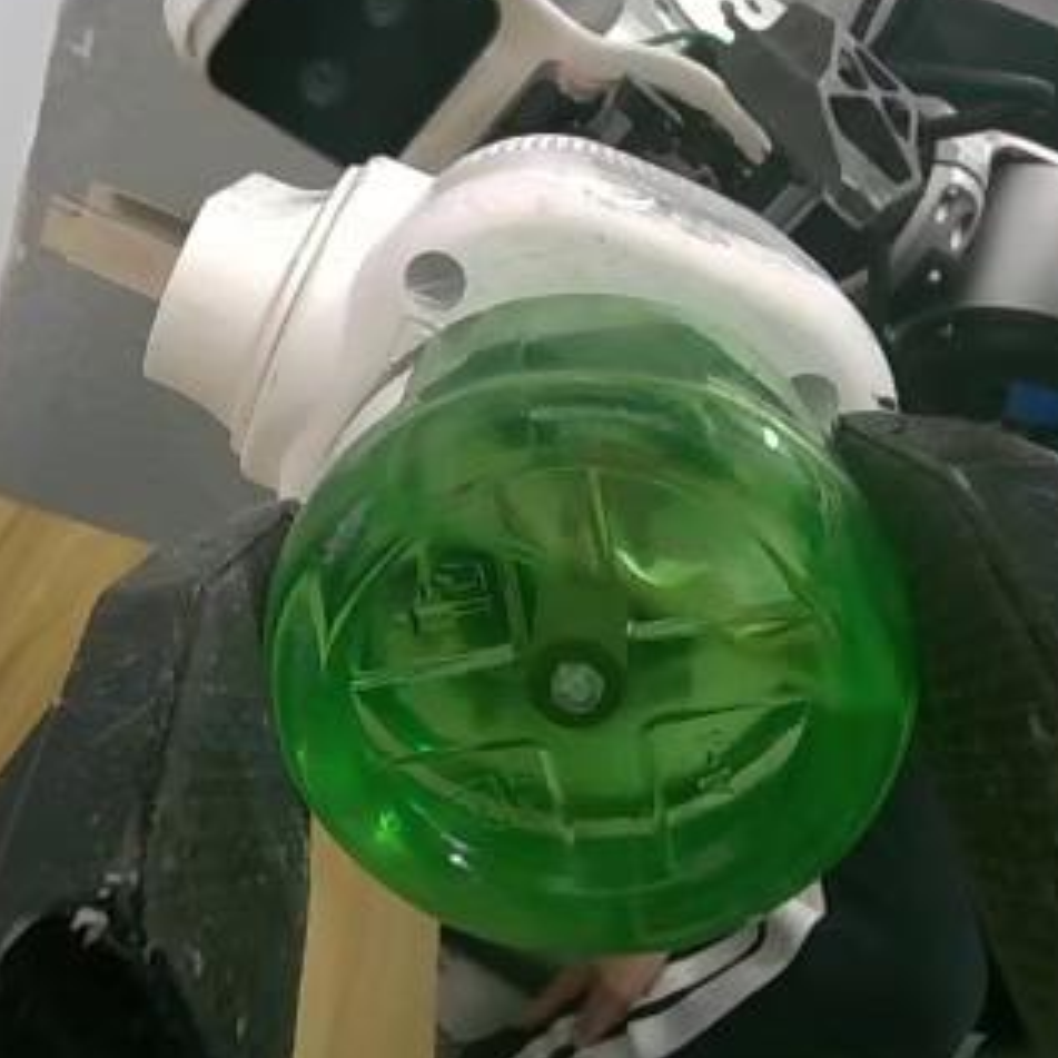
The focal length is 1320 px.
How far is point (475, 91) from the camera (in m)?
0.220
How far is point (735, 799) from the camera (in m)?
0.089
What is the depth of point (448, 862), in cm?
9.1
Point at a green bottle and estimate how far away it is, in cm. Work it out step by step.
Location: (589, 629)
Edge pixels: (352, 452), (852, 837)
Apparent size = sqrt((852 - 352)**2 + (837 - 452)**2) = 631 px
Real size ~ 4.3 cm
Depth = focal length * real size / apparent size = 1320 * 4.3 / 631 = 9.0 cm
